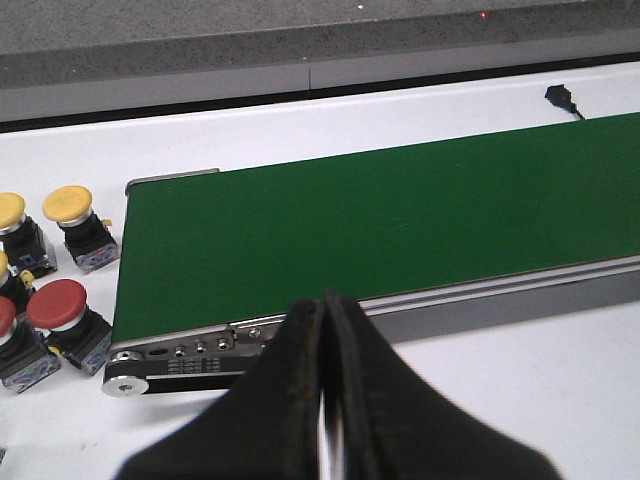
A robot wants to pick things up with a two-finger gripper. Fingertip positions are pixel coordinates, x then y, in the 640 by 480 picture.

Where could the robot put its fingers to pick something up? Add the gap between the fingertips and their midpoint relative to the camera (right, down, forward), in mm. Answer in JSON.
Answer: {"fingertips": [[45, 241], [114, 209]], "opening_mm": 59, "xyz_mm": [-205, 5, 424]}

